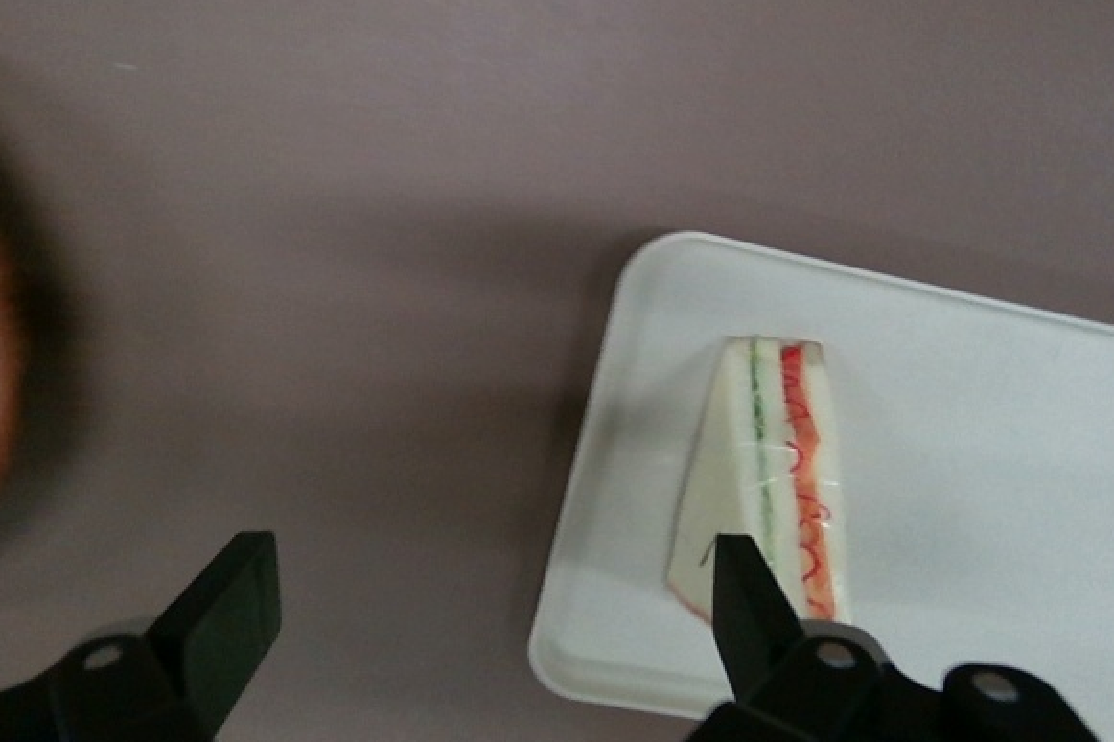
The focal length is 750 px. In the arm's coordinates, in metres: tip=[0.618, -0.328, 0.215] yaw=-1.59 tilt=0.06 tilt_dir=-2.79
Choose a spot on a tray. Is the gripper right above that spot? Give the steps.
Tray: pixel (1001, 424)
Spot straight below the gripper: (521, 321)
Offset right in the picture ~ 0.248 m
Offset up in the picture ~ -0.059 m
Picture right, in the arm's axes = (cos(yaw), sin(yaw)) = (cos(-1.59), sin(-1.59)) = (-0.019, -1.000)
Picture up, in the arm's axes = (-sin(yaw), cos(yaw)) = (1.000, -0.019)
Move = offset right * picture right + offset up * picture up = 0.248 * (-0.019, -1.000) + (-0.059) * (1.000, -0.019) = (-0.064, -0.247) m
Target = tip + move = (0.618, -0.328) + (-0.064, -0.247) = (0.554, -0.575) m
Distance to move = sqrt((-0.064)**2 + (-0.247)**2) = 0.255 m
Lined up (within 0.02 m)? 0.255 >= 0.02, so no
